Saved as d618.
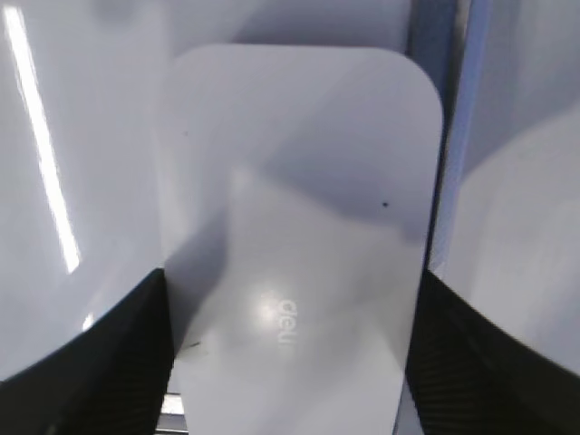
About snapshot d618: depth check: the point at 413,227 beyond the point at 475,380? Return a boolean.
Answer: True
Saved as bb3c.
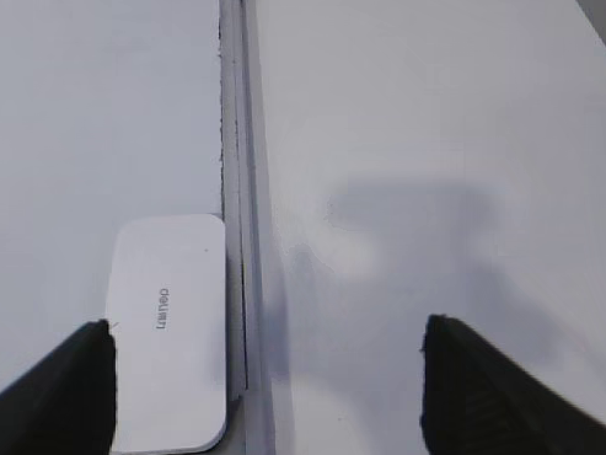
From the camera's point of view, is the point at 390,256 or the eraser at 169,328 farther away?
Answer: point at 390,256
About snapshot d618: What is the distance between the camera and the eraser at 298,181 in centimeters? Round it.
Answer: 10
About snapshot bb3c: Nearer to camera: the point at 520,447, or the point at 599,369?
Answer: point at 520,447
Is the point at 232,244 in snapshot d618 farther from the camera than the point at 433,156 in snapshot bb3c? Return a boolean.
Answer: False
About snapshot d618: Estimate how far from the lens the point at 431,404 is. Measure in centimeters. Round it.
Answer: 9
